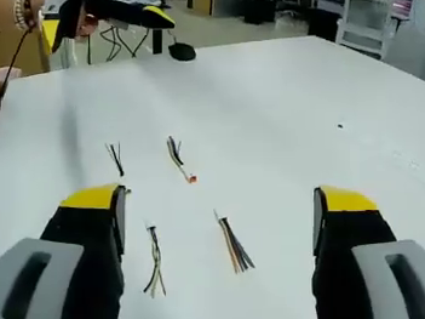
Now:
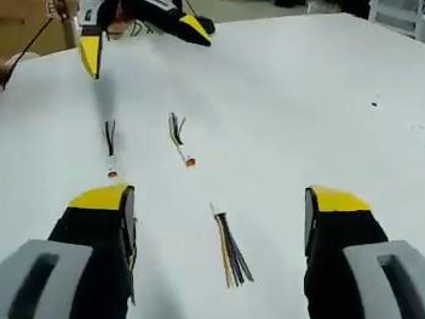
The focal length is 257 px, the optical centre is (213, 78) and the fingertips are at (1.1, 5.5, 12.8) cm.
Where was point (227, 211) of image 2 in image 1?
[228, 216]
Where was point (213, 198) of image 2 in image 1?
[216, 206]
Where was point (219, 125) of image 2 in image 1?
[211, 146]
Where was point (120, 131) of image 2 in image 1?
[124, 152]
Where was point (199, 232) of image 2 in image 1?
[204, 235]
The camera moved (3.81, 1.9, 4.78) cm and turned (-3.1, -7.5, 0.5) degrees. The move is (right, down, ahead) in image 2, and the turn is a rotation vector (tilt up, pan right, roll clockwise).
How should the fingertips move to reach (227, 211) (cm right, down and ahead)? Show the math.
In image 1: (228, 216)
Lens distortion: significant, but it mostly cancels in the depth
Without the rotation = (228, 216) rotated by (3.1, 7.5, -0.5) degrees = (262, 200)
Parallax in x = 262 - 227 = 35 px
Pixels from centre = 262 - 213 = 49 px
Depth = (focal length * move right - pixels from centre * move ahead) / parallax = (257 * 3.81 - 49 * 4.78) / 35 = (979.17 - 234.22) / 35 = 744.95 / 35 = 21.3 cm
Right of the camera ~ 1.2 cm
Down from the camera ~ 12.2 cm
From the fingertips = (right, down, depth) - fingertips = (1.2, 12.2, 21.3) - (1.1, 5.5, 12.8) = (0.1, 6.7, 8.5) cm
If I closed now, would that point be between the fingertips? no
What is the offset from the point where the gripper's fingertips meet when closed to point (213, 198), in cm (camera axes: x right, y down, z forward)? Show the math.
In image 1: (216, 206)
Lens distortion: significant, but it mostly cancels in the depth
Without the rotation = (216, 206) rotated by (3.1, 7.5, -0.5) degrees = (250, 190)
Parallax in x = 250 - 213 = 37 px
Pixels from centre = 250 - 213 = 37 px
Depth = (focal length * move right - pixels from centre * move ahead) / parallax = (257 * 3.81 - 37 * 4.78) / 37 = (979.17 - 176.86) / 37 = 802.31 / 37 = 21.7 cm
Right of the camera ~ 0.0 cm
Down from the camera ~ 11.0 cm
From the fingertips = (right, down, depth) - fingertips = (0.0, 11.0, 21.7) - (1.1, 5.5, 12.8) = (-1.1, 5.5, 8.9) cm
If I closed now, would that point be between the fingertips? no
